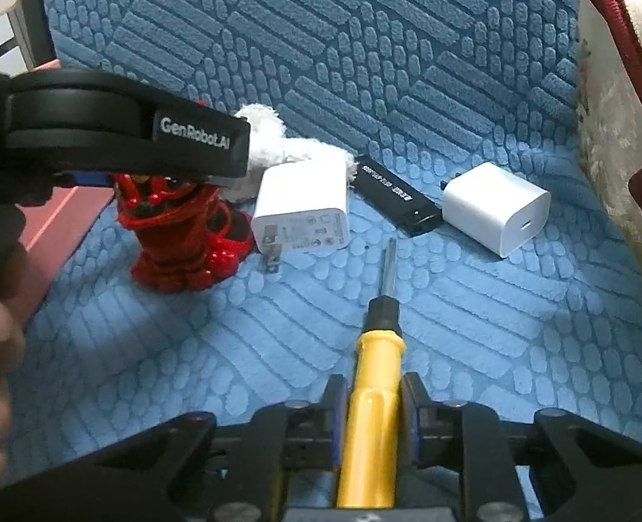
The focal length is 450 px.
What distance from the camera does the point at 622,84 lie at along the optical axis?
0.19 m

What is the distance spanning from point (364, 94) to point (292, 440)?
23.9 cm

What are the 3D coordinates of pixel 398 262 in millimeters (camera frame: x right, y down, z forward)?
(39, 1, 228)

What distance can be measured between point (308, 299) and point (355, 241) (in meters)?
0.05

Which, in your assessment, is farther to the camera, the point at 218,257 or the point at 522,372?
the point at 218,257

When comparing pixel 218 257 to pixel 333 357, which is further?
pixel 218 257

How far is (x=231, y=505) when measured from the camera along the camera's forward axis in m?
0.06

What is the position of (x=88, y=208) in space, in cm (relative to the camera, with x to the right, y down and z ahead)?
(-17.4, -4.0, 30.3)

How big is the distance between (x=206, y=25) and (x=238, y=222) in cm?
13.6

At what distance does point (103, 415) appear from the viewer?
18.5cm

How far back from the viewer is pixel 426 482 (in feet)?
0.42

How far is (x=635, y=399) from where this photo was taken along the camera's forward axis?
0.14 metres

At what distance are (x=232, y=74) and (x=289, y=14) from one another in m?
0.06

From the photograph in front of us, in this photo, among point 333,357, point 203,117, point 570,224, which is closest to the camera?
point 203,117

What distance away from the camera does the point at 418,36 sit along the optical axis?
24.8cm

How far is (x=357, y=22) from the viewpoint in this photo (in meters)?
0.25

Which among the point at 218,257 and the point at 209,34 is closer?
the point at 218,257

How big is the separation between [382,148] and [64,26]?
0.25 metres

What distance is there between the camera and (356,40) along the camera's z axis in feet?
0.84

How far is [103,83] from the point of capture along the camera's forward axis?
99 mm

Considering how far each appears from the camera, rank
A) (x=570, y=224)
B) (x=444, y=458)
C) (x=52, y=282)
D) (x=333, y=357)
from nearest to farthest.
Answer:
(x=444, y=458), (x=333, y=357), (x=570, y=224), (x=52, y=282)

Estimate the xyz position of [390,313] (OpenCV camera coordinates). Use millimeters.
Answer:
(28, 21, 180)

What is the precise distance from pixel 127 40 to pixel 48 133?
216 millimetres
